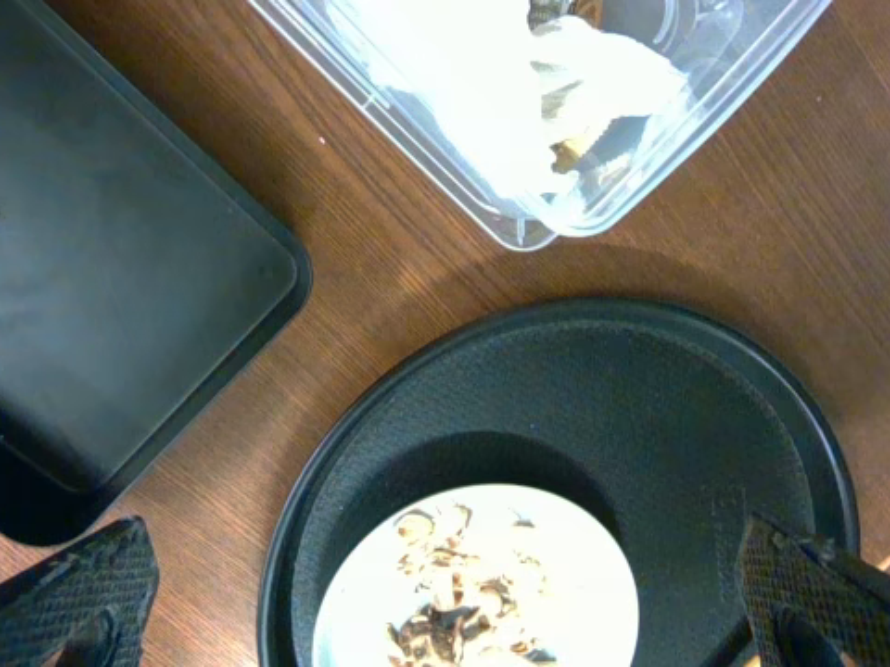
Would you say the round black tray located at [605, 401] is less than 20 cm from the gripper's fingertips?
Options: No | Yes

No

Would you say the shallow black rectangular tray located at [86, 278] is less than 20 cm from the gripper's fingertips?
Options: No | Yes

No

